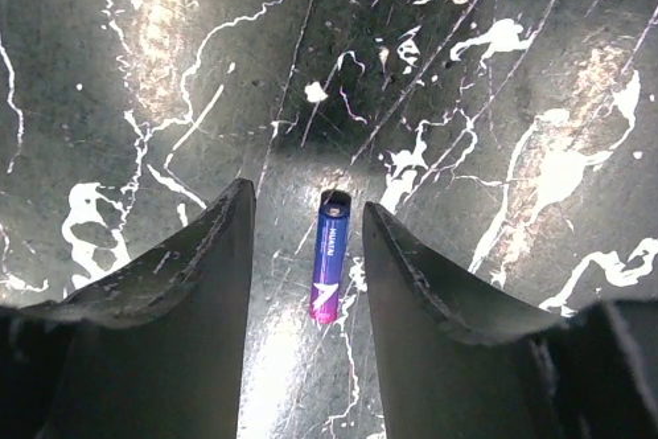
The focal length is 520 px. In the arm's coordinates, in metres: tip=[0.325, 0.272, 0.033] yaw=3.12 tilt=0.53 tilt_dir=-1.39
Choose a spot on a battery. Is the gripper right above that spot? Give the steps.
Battery: at (334, 210)
Spot straight below the gripper: (314, 185)
Offset right in the image ~ 0.006 m
Offset up in the image ~ -0.006 m
Image right, in the arm's axes = (cos(yaw), sin(yaw)) = (cos(3.12), sin(3.12)) = (-1.000, 0.022)
Image up, in the arm's axes = (-sin(yaw), cos(yaw)) = (-0.022, -1.000)
Move = offset right * image right + offset up * image up = 0.006 * (-1.000, 0.022) + (-0.006) * (-0.022, -1.000) = (-0.006, 0.006) m
Goal = tip + move = (0.325, 0.272) + (-0.006, 0.006) = (0.319, 0.278) m
Length of the move = sqrt((-0.006)**2 + 0.006**2) = 0.008 m
Lined up (within 0.02 m)? 0.008 < 0.02, so yes
